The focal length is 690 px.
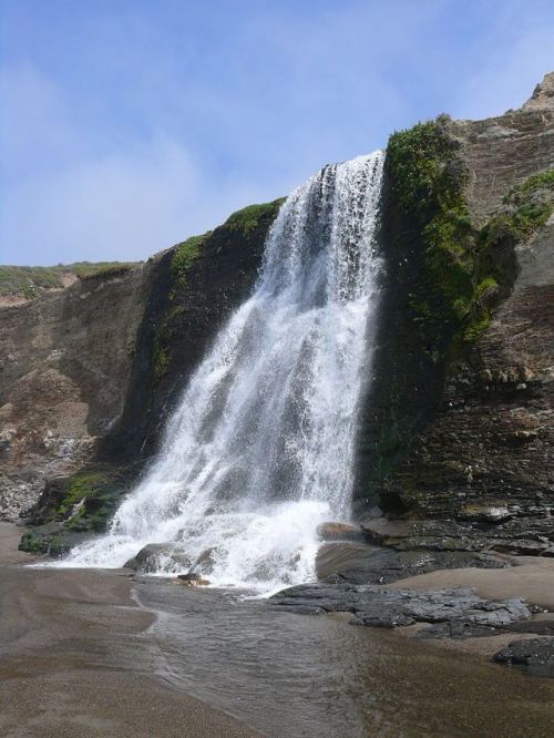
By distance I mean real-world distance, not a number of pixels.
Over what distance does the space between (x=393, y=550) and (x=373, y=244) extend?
10838 mm

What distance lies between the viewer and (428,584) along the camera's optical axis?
9.79m

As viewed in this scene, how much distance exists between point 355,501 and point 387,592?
581 cm

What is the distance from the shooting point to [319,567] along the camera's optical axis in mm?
12539

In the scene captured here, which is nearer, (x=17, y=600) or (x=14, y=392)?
(x=17, y=600)

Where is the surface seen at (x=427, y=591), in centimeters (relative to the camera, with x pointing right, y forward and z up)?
(206, 942, -304)

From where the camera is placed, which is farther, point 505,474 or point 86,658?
point 505,474

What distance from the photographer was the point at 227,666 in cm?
669

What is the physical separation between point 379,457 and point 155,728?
1149 centimetres

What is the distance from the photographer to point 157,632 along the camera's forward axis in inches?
330

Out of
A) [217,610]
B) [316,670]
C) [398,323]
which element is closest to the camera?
[316,670]

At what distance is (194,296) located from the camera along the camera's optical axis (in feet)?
91.0

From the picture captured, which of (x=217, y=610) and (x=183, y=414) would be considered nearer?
(x=217, y=610)

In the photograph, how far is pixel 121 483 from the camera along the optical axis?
2258 cm

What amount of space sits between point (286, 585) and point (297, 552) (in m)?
0.90

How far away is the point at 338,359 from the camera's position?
61.4ft

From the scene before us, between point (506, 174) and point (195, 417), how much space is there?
11943 mm

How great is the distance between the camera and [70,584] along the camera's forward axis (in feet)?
41.4

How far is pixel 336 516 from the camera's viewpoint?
15.4 metres

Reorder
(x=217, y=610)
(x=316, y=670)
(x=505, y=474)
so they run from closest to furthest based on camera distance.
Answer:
(x=316, y=670), (x=217, y=610), (x=505, y=474)

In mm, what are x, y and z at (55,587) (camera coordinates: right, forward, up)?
(-3914, 12172, -3874)

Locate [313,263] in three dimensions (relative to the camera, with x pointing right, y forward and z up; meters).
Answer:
(1.18, 22.53, 3.47)

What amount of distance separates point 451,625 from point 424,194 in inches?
566
